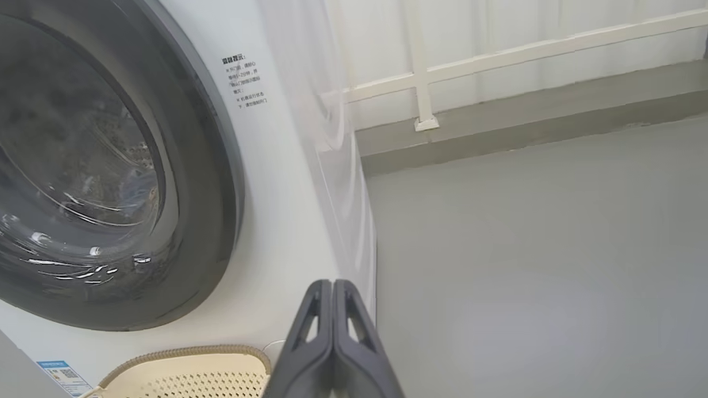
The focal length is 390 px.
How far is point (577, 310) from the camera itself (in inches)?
25.66

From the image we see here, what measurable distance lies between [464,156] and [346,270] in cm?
87.2

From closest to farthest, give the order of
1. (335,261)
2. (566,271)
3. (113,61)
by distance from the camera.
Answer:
(113,61), (335,261), (566,271)

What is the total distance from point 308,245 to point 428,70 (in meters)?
0.986

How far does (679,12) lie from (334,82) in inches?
44.13

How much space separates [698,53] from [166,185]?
1.644 meters

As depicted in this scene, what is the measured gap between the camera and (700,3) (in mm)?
1201

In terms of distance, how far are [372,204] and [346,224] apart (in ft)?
1.913

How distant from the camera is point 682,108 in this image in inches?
45.71

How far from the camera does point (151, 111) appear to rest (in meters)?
0.364

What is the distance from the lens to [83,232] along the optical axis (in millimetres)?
509

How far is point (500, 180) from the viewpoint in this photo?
3.632 ft

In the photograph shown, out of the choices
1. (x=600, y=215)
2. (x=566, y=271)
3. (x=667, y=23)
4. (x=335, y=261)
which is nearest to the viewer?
(x=335, y=261)

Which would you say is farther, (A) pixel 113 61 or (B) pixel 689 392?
(B) pixel 689 392

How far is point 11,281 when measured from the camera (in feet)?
1.551

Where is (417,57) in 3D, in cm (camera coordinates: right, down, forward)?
(18.5, -42.0, 126.9)

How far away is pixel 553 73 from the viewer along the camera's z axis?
1.384 meters

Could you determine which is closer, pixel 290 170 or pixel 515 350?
pixel 290 170

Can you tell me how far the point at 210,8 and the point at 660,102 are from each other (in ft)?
4.129

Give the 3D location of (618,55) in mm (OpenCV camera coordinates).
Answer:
(828, -445, 1356)

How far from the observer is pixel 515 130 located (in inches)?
48.00

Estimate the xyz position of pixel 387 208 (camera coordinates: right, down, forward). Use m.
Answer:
(0.089, 0.030, 1.103)

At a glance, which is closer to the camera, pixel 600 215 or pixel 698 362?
pixel 698 362
